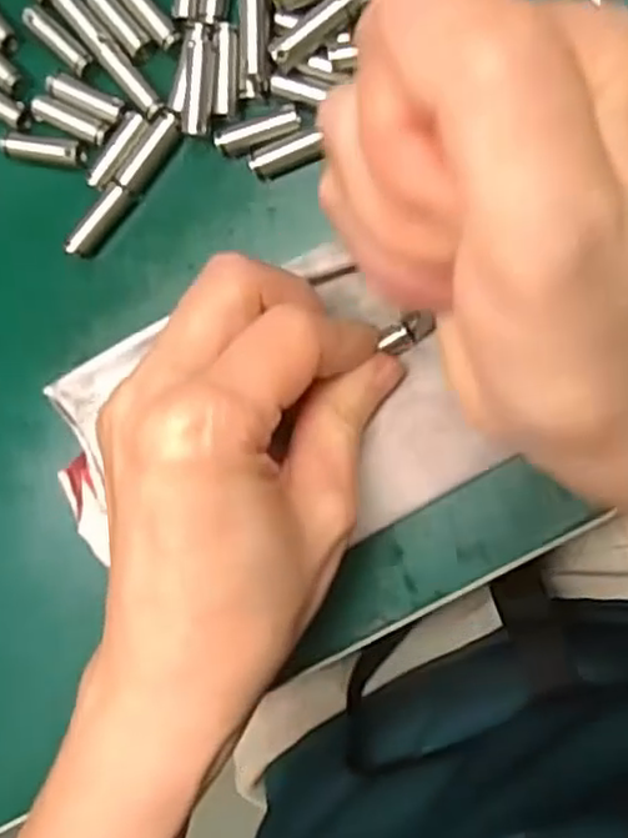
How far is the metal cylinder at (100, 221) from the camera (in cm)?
23.9
